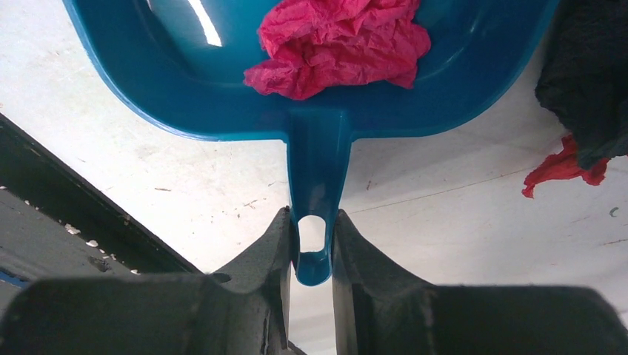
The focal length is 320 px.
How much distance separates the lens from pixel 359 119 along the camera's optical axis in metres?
0.104

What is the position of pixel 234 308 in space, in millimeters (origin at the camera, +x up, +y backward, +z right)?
(-19, -46, -12)

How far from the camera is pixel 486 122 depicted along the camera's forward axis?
0.133 meters

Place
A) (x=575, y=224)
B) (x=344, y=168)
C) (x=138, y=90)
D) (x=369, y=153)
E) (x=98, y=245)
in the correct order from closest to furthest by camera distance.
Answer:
(x=138, y=90) < (x=344, y=168) < (x=369, y=153) < (x=98, y=245) < (x=575, y=224)

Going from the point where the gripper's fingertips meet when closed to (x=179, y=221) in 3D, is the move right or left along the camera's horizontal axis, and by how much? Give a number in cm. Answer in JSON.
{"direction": "left", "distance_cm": 6.8}

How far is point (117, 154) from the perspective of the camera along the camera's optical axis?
128 millimetres

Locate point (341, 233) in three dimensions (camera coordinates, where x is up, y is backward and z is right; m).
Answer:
(-0.020, -0.114, 0.009)

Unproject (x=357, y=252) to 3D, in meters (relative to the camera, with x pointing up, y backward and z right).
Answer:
(-0.022, -0.094, 0.012)

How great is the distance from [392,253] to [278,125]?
0.446 ft

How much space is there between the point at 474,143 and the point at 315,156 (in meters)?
0.077

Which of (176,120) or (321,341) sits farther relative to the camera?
(321,341)

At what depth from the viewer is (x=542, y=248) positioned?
0.713ft

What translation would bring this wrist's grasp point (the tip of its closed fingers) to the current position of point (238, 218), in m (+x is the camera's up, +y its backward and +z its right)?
(-0.004, -0.015, -0.039)

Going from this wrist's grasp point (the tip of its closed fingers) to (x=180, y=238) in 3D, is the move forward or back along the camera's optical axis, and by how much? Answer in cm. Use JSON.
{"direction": "forward", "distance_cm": 2.3}

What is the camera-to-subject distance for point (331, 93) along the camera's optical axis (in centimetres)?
11.0

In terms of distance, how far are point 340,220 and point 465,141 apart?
0.217 ft

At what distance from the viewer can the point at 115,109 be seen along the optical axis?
11.4cm

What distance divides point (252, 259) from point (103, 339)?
0.057m

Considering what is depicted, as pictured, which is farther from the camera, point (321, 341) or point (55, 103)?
point (321, 341)

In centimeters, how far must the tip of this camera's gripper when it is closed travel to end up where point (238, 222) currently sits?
4.3

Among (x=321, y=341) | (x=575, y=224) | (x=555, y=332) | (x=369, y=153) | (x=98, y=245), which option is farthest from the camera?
(x=321, y=341)

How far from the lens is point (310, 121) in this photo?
0.340 ft

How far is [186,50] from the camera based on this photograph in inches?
4.01

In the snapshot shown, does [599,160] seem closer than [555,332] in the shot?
No

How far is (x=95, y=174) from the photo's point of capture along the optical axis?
13.4 centimetres

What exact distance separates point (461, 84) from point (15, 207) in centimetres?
19.1

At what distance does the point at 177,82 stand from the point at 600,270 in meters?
0.329
